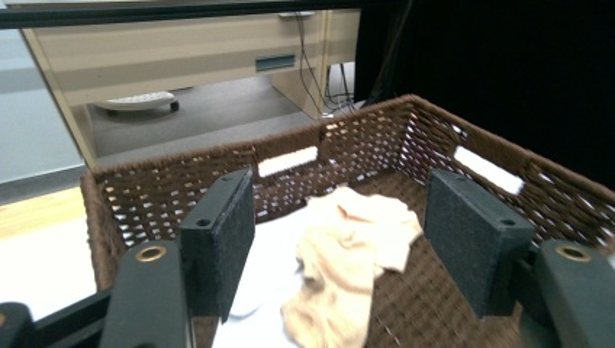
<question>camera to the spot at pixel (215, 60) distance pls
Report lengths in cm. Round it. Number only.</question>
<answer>142</answer>
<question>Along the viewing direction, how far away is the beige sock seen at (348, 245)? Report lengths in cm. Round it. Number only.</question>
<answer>33</answer>
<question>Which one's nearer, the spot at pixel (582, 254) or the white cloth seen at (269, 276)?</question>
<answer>spot at pixel (582, 254)</answer>
